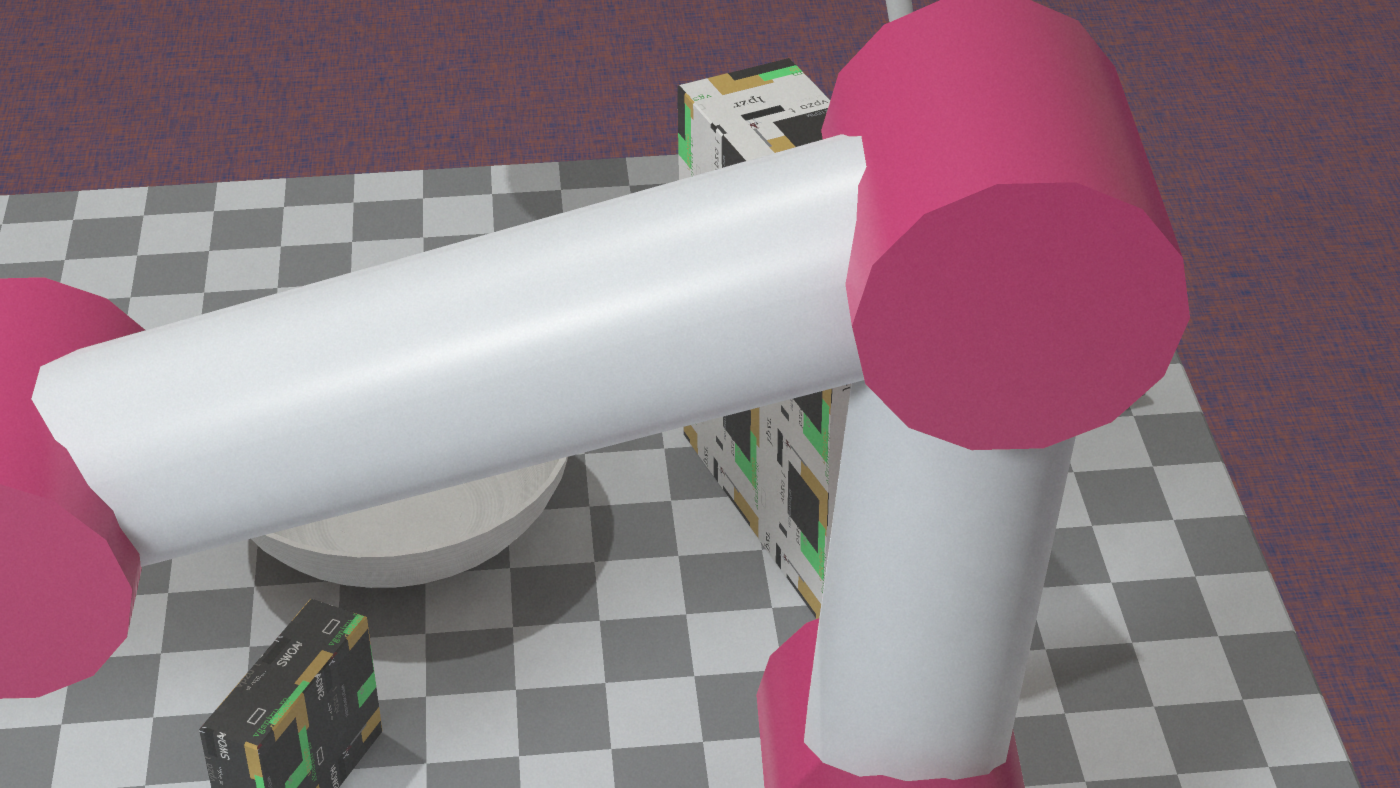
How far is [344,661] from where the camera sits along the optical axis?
979 millimetres

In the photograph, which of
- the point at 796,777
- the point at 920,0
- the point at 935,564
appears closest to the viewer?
the point at 935,564

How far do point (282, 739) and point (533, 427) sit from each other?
303mm

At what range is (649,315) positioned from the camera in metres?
0.681

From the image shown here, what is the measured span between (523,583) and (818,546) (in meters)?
0.149

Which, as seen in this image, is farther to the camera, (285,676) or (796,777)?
(285,676)

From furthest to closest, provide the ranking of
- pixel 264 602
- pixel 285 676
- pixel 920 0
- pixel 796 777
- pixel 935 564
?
pixel 920 0 > pixel 264 602 > pixel 285 676 > pixel 796 777 > pixel 935 564

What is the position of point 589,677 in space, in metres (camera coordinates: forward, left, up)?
(1.058, 0.050, -0.129)

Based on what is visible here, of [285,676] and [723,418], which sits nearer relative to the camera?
[285,676]

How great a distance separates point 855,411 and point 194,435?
20.5cm

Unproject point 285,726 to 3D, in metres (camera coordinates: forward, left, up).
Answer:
(0.945, 0.169, -0.136)

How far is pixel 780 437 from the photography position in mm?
1063

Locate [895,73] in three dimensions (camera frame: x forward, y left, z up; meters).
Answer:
(0.688, -0.058, 0.095)

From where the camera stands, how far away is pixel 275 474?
2.337 ft

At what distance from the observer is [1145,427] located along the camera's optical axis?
1194 millimetres

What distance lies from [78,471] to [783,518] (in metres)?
0.438

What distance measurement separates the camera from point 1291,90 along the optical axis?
297.2 cm

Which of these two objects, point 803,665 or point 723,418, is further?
point 723,418

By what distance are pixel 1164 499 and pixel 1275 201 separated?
1711 millimetres

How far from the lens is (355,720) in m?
1.004

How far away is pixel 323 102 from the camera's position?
9.748ft

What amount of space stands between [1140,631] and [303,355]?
0.509 metres

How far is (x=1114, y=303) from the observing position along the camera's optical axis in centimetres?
65.2
